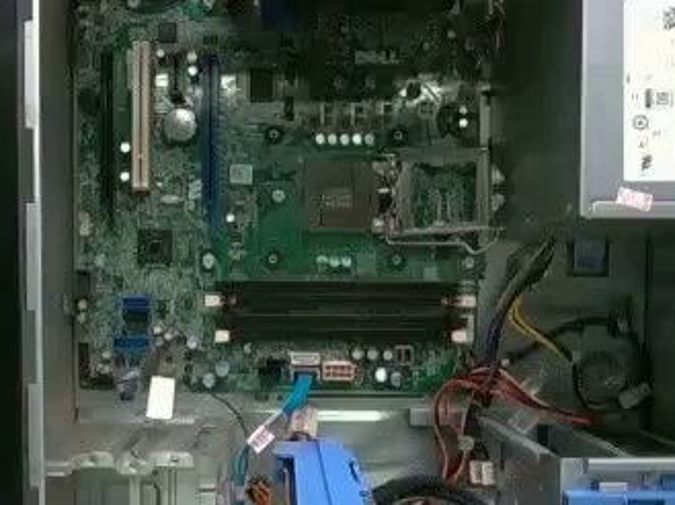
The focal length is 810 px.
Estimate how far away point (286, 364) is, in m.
0.491
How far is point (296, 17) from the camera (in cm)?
48.4
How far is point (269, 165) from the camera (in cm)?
49.0
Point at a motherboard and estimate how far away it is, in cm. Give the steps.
Pixel: (284, 183)
Endpoints: (76, 189), (490, 186)
Apparent size = sqrt((490 - 76)^2 + (189 - 186)^2) = 414 px
Actual size ≈ 24.7 cm
Distance = focal length * actual size / apparent size = 810 * 24.7 / 414 = 48.3 cm
